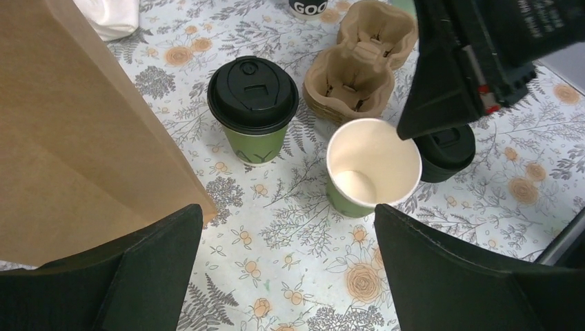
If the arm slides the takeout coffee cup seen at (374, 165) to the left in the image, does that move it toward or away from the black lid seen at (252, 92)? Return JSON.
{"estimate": "toward"}
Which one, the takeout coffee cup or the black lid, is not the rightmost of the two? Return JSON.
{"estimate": "the black lid"}
